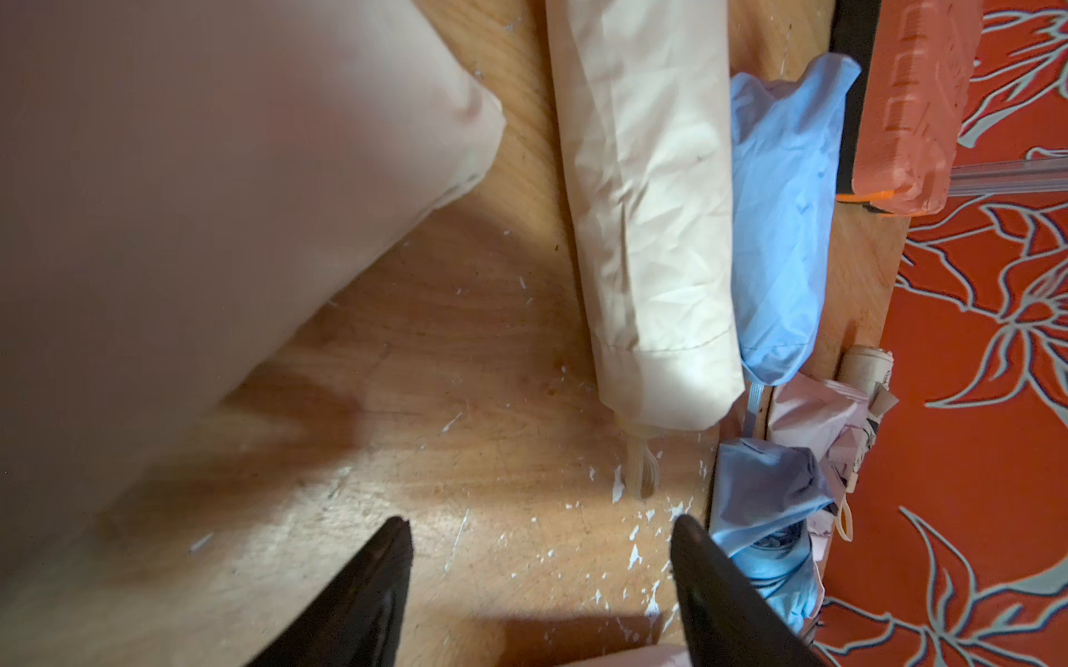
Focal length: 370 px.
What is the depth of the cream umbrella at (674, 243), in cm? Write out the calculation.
True size ≈ 5.1 cm
Endpoints: (577, 247), (732, 241)
Size in pixels = √((732 − 577)² + (247 − 241)²) = 155 px
Depth = focal length × true size / size in pixels = 370 × 5.1 / 155 = 12.2 cm
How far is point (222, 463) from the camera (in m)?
0.090
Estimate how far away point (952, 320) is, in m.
0.615
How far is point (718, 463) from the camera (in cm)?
26.9
